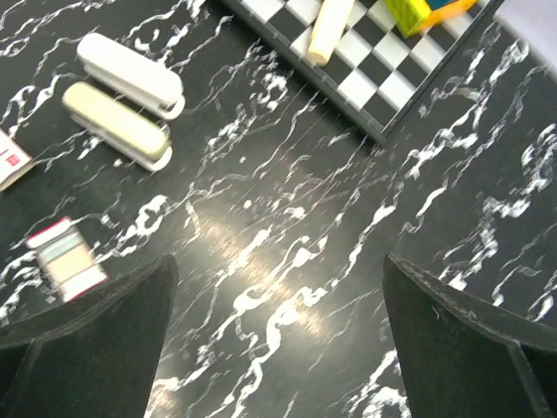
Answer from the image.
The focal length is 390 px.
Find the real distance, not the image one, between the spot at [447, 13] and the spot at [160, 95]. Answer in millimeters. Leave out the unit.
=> 363
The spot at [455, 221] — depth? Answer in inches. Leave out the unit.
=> 18.3
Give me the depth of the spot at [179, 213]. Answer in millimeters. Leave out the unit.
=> 395
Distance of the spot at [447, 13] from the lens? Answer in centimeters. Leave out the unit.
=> 47.6
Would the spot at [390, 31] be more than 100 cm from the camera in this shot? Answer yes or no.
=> no
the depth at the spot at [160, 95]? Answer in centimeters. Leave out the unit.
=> 36.8
